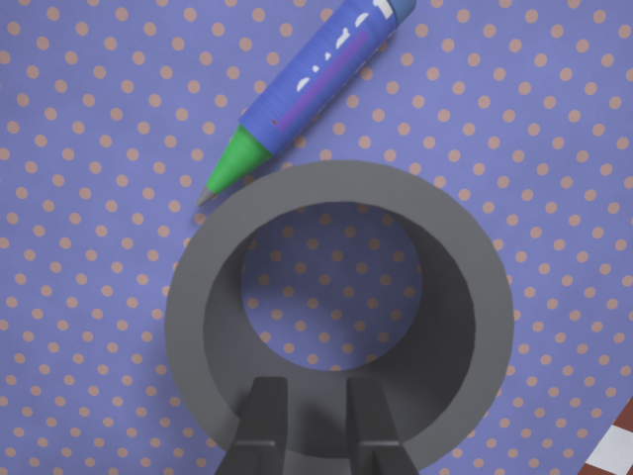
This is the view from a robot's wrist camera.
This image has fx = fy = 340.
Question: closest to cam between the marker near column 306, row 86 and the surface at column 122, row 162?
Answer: the marker near column 306, row 86

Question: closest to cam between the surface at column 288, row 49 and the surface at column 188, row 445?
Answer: the surface at column 288, row 49

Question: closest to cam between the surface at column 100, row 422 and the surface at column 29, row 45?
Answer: the surface at column 29, row 45

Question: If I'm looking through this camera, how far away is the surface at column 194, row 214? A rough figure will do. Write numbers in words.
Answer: fourteen centimetres

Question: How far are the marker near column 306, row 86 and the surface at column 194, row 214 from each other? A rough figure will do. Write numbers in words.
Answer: seven centimetres

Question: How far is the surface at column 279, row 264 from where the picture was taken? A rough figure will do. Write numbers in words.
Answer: fourteen centimetres

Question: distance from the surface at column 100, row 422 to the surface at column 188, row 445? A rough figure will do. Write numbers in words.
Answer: four centimetres

